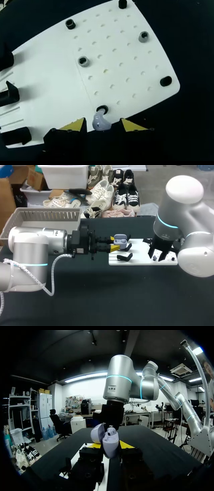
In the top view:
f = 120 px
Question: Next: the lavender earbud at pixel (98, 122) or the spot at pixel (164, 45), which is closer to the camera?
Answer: The lavender earbud at pixel (98, 122).

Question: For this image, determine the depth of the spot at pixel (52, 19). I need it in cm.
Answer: 17.3 cm.

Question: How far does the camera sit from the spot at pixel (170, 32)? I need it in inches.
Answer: 6.0 in.

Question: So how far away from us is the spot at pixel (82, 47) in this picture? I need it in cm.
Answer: 15.3 cm.

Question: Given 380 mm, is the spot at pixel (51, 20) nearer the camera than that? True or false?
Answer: True.

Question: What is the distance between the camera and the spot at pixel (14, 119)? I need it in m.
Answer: 0.149 m.

